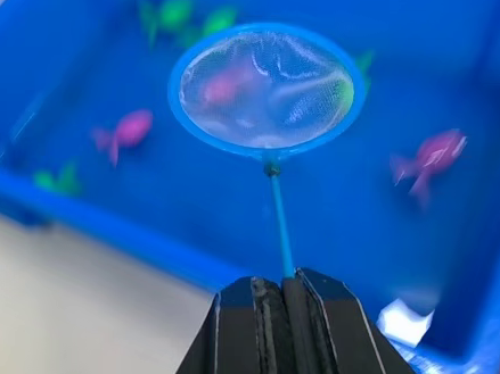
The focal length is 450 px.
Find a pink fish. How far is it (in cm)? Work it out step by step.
Pixel: (133, 126)
Endpoints: (101, 150), (145, 109)
Apparent size = √((145 - 101)² + (150 - 109)²) = 60 px
Actual size ≈ 3.8 cm
Distance = focal length × actual size / apparent size = 450 × 3.8 / 60 = 28.5 cm
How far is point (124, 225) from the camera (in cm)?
19.0
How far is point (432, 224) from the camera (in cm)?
21.4
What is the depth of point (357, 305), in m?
0.072
